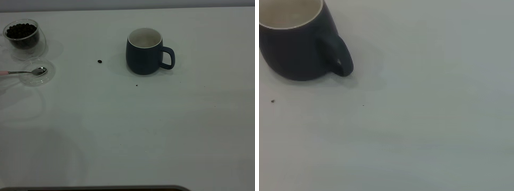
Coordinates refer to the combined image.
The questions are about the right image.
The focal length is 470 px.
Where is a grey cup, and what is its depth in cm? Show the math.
Position in the image: (291, 41)
Endpoints: (262, 53), (333, 20)
Span in the image = sqrt((333 - 262)**2 + (53 - 20)**2) = 78 px
Physical span ~ 9.3 cm
Distance from the camera = focal length * physical span / span in the image = 470 * 9.3 / 78 = 56.0 cm
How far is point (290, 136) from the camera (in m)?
0.56
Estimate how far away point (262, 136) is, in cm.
55.6
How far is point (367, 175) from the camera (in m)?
0.53
